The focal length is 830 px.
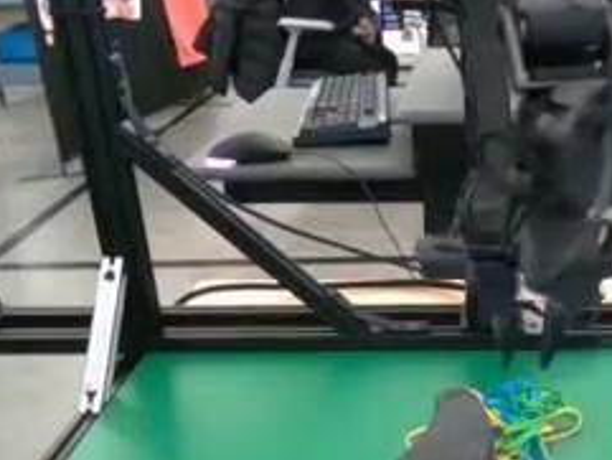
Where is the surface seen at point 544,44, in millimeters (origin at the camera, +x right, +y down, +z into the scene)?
(156, -122, 532)

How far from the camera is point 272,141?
1.270m

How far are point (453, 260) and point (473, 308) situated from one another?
0.257 meters

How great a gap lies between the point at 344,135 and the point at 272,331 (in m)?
0.508

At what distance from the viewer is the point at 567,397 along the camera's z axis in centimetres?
70.9

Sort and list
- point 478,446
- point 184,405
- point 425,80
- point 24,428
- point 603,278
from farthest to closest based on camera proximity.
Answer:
point 24,428, point 425,80, point 184,405, point 603,278, point 478,446

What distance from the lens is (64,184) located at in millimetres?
4155

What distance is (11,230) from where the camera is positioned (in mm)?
3621

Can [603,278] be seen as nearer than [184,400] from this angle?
Yes

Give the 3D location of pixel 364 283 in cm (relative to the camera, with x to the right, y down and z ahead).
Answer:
(6.9, 6.1, 95.2)

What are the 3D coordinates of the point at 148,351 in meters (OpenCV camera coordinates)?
(-0.153, 0.125, 0.883)

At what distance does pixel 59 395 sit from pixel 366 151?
164.9 cm

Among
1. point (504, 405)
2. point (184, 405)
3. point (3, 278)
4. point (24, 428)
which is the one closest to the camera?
point (504, 405)

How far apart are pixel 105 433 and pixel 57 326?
201 mm

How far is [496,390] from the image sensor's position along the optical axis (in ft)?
2.373

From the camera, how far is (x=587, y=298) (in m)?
0.560

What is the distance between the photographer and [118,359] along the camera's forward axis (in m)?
0.858

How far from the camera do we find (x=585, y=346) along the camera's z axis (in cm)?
78.8

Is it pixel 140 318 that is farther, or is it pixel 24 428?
pixel 24 428

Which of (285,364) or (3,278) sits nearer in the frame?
(285,364)

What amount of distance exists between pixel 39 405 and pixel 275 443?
6.579 feet

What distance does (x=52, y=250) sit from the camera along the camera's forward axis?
11.079 feet

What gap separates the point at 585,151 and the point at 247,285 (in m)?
0.555
